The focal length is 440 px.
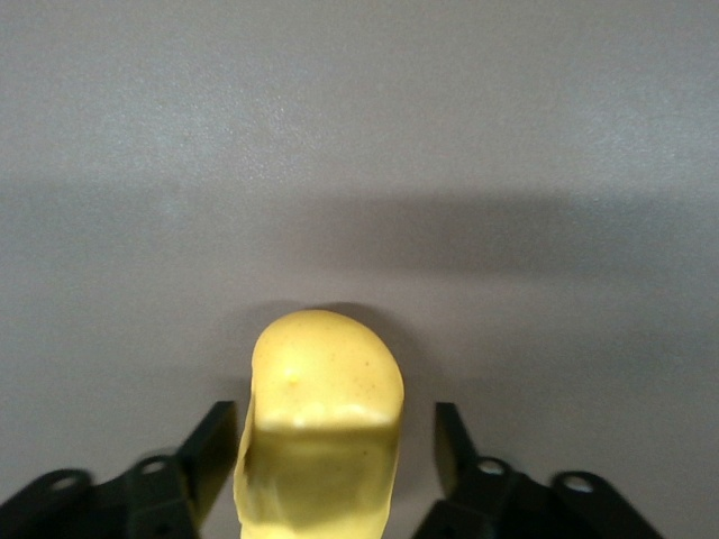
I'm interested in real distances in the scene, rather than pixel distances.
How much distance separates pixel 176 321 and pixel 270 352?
2.20 inches

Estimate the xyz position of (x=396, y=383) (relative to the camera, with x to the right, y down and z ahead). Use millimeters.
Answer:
(11, 35, 140)

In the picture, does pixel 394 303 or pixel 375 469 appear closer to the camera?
pixel 375 469

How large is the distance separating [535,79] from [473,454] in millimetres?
123

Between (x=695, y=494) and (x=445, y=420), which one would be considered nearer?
(x=445, y=420)

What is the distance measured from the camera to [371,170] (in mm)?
156

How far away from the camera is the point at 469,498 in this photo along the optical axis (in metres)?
0.096

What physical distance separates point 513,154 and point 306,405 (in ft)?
0.360

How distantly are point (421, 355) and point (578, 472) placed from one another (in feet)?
0.235

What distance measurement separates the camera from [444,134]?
15.3cm

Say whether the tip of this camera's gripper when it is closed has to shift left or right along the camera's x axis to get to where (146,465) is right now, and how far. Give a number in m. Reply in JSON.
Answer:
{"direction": "left", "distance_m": 0.045}

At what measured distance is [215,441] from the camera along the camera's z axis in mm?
134

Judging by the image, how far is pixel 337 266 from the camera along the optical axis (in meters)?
0.164

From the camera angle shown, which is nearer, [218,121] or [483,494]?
[483,494]

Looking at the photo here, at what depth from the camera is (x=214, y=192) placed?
16.1 centimetres

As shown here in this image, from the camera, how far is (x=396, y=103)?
152 millimetres

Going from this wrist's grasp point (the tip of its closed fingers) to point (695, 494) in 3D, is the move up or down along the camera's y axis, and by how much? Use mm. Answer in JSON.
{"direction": "down", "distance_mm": 25}

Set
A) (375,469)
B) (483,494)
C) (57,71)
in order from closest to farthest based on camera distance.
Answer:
(483,494)
(375,469)
(57,71)

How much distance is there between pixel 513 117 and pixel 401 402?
104mm

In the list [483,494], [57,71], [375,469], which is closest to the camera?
[483,494]

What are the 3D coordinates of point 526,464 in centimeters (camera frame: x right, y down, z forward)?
(6.6, 7.6, 17.3)

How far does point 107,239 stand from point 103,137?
38 mm

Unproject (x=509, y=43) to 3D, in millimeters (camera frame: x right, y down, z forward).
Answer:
(49, -78, 146)

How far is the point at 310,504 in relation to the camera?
130 mm

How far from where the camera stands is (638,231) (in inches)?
6.08

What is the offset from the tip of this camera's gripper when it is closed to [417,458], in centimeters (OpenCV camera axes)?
(3.2, 1.3, 1.2)

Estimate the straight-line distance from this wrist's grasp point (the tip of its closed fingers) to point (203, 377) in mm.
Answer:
59
